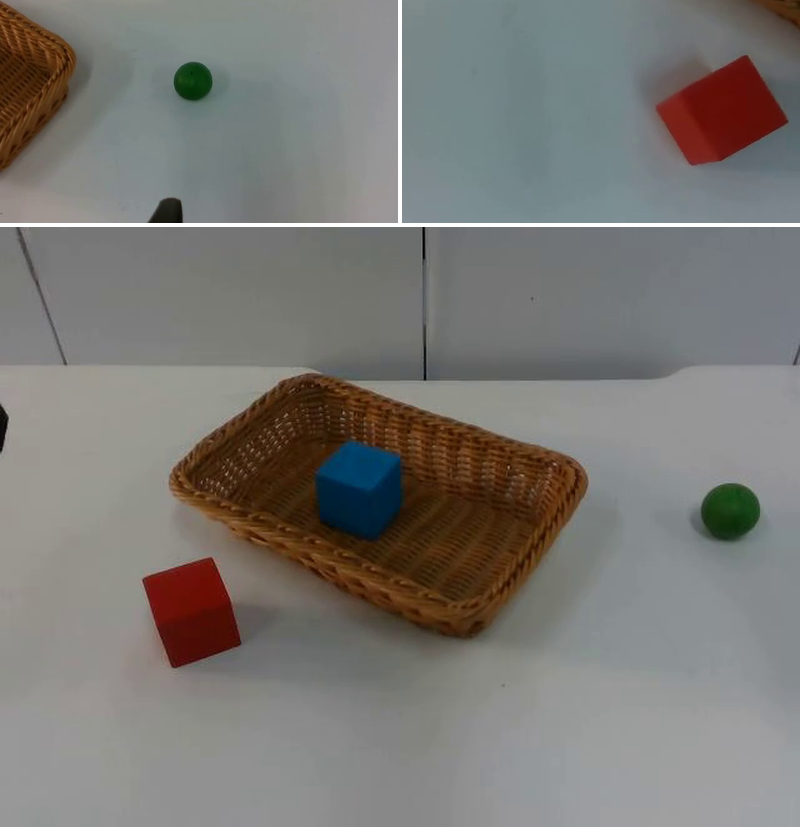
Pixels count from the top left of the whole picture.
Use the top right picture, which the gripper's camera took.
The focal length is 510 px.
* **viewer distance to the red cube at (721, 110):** 306 mm
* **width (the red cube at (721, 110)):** 65 mm
